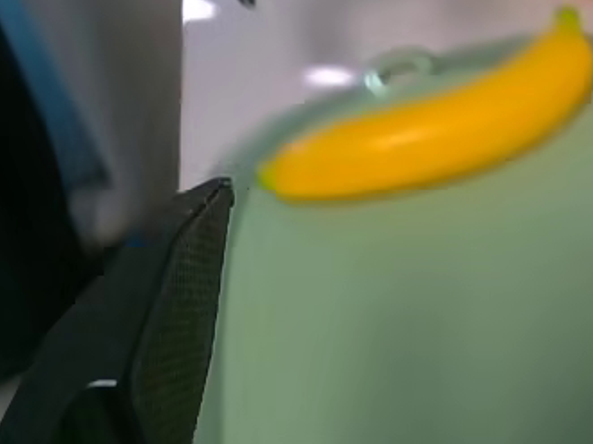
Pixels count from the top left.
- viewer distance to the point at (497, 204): 0.254 metres
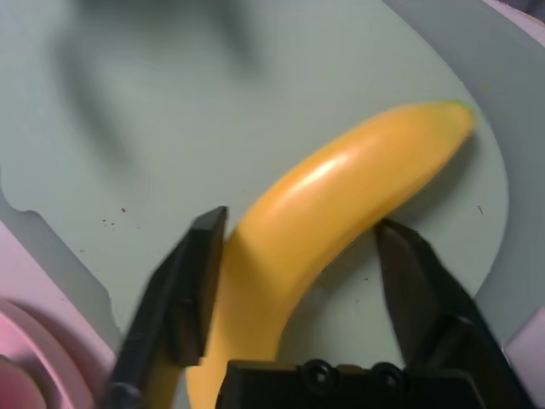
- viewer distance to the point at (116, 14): 0.172 metres
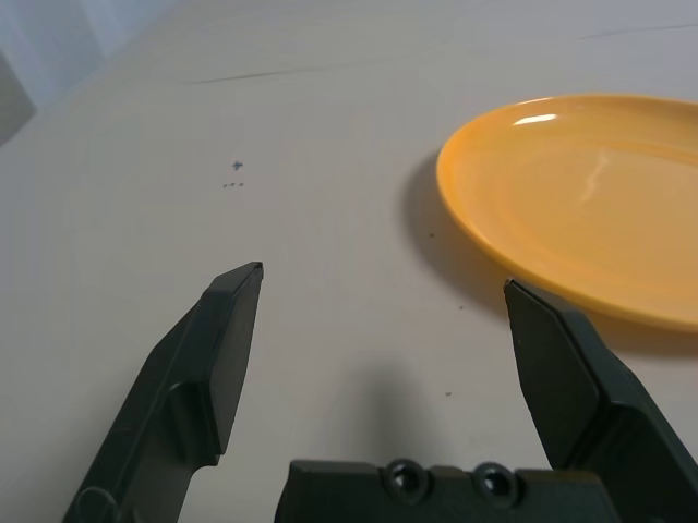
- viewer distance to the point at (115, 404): 0.171 metres
